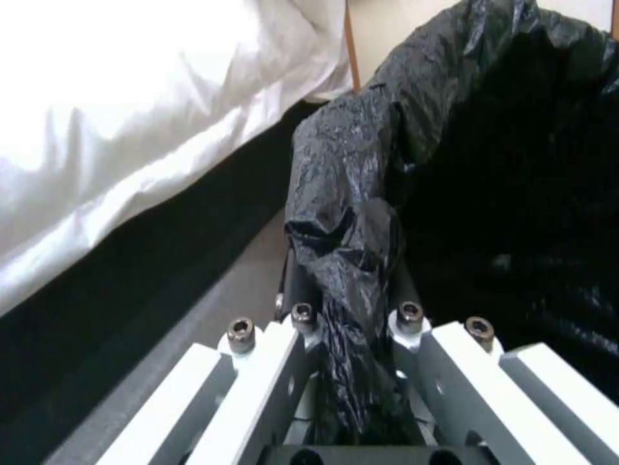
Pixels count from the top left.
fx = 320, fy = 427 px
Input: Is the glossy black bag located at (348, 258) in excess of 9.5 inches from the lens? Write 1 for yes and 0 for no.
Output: 0
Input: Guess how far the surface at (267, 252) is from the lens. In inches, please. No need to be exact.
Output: 22 inches.
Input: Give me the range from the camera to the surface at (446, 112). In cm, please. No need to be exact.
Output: 13 centimeters.
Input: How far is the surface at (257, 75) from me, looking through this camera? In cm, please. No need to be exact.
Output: 41 centimeters.
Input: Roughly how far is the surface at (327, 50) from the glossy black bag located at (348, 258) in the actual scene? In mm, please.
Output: 471 millimeters.
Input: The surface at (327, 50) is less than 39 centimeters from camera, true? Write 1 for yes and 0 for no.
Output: 0
